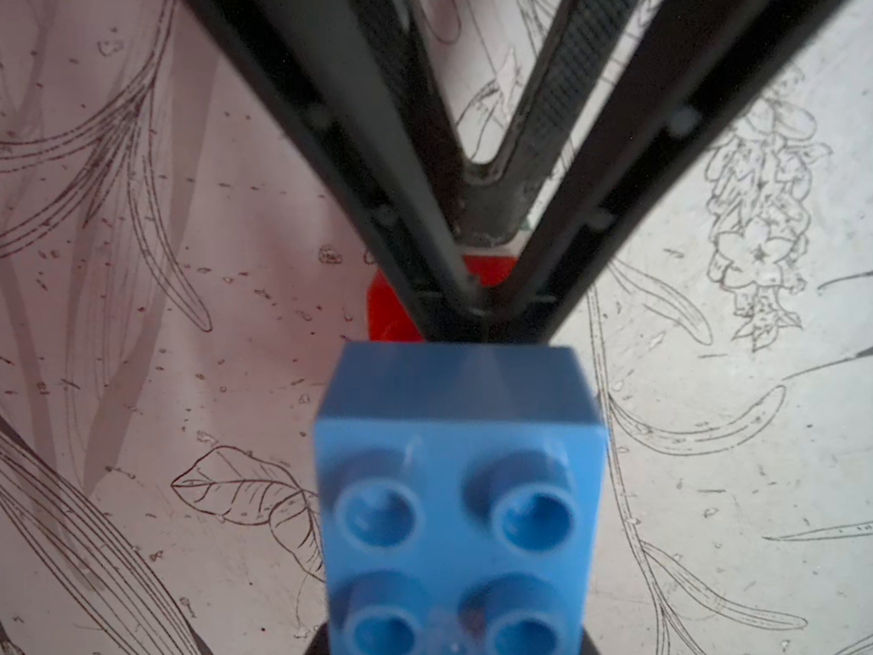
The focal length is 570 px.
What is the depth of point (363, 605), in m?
0.06
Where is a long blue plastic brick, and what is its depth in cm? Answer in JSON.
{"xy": [461, 436], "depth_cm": 6.0}
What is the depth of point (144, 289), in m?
0.16
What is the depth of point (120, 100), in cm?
14.1
